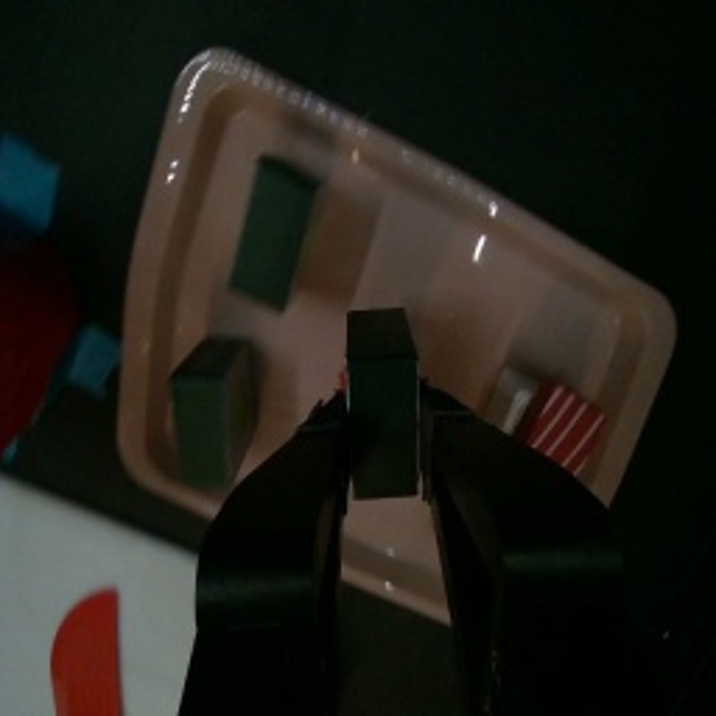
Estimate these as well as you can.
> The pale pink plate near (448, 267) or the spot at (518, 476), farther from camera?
It would be the pale pink plate near (448, 267).
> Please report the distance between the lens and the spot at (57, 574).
Close to 227 millimeters.
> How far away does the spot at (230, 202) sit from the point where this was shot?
It's about 179 millimeters away.
